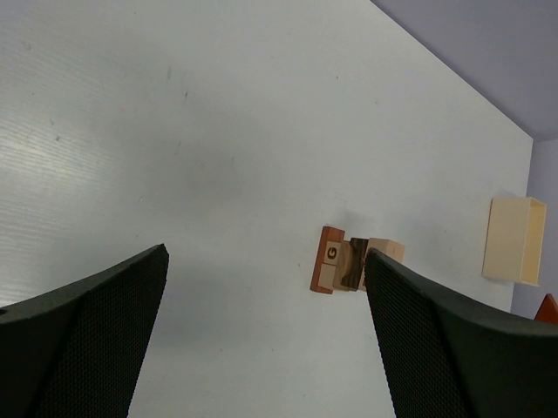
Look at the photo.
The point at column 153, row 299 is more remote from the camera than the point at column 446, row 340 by 58 mm.
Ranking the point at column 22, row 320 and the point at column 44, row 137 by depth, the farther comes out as the point at column 44, row 137.
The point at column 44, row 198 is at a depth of 306 mm.
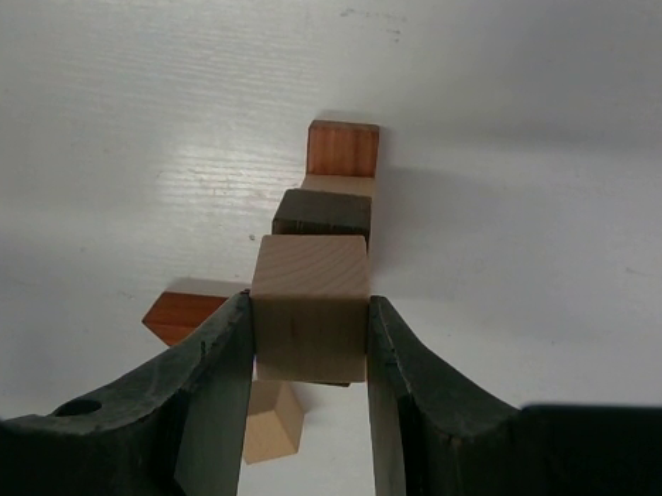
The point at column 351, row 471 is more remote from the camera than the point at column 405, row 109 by 88 mm.
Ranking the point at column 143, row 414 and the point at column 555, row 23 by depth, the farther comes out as the point at column 555, row 23.
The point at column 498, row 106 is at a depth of 234 mm.
